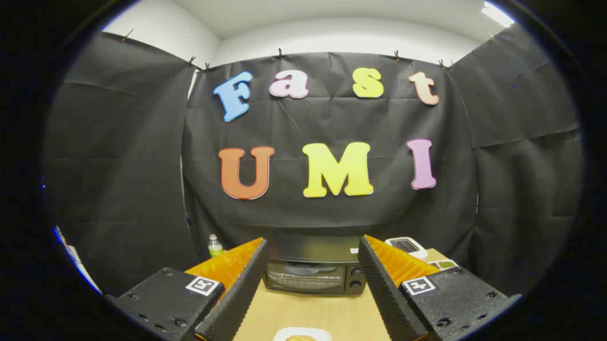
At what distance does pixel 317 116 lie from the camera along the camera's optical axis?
0.992 meters

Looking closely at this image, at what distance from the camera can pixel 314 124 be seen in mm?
991

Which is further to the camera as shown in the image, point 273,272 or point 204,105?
point 204,105

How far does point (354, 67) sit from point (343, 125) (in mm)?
507

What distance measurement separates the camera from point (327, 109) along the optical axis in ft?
3.240

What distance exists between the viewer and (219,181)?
1.024 meters

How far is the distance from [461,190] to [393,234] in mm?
565

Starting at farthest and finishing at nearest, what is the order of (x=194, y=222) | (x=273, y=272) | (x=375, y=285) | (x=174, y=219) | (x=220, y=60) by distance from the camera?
(x=220, y=60)
(x=194, y=222)
(x=174, y=219)
(x=273, y=272)
(x=375, y=285)

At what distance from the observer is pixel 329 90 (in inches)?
39.34

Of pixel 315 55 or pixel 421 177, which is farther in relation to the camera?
pixel 315 55

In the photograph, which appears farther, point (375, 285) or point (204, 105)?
point (204, 105)

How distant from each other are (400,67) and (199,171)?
1.571 metres

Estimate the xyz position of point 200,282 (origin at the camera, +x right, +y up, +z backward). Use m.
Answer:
(-0.055, -0.067, -0.065)

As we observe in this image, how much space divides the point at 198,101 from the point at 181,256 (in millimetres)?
1167

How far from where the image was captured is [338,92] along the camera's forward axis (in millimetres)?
989

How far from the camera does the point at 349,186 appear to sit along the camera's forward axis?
942 mm

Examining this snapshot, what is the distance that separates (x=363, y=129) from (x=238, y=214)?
2.953 ft

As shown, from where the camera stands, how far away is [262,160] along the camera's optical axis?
3.293ft

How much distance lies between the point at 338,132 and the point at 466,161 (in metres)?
0.895

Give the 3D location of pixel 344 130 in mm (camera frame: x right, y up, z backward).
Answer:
(223, 251, -968)

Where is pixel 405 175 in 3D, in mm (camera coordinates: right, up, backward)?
(557, -35, -888)

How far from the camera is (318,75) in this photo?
101.6 centimetres

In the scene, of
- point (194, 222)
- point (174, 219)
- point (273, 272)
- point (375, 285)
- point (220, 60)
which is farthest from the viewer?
point (220, 60)
